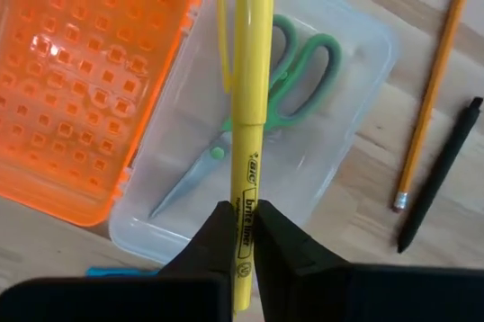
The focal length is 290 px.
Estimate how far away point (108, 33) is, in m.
0.210
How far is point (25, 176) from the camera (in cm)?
22.9
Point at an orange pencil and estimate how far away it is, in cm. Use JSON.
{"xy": [415, 156], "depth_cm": 24.1}
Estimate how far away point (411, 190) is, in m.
0.251
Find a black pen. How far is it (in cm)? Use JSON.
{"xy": [470, 112], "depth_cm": 23.0}
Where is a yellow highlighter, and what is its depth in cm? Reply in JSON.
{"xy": [248, 80], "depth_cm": 8.8}
